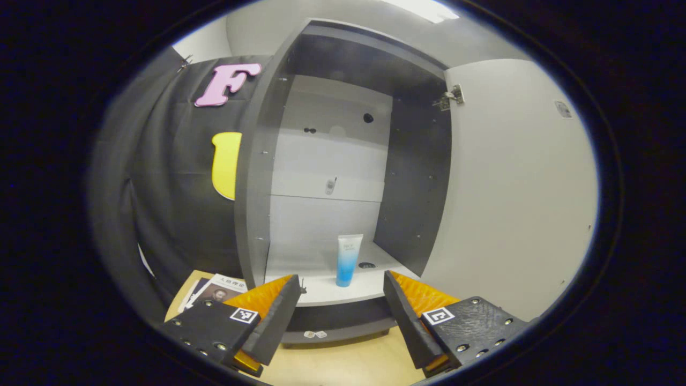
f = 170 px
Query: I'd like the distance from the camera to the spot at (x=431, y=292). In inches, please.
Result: 3.7 in.
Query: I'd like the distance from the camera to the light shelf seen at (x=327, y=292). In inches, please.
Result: 12.1 in.
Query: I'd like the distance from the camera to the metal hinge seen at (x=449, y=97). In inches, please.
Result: 11.1 in.
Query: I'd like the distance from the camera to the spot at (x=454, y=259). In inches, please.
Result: 10.8 in.
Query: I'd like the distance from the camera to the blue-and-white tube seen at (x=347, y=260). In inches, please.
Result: 12.7 in.
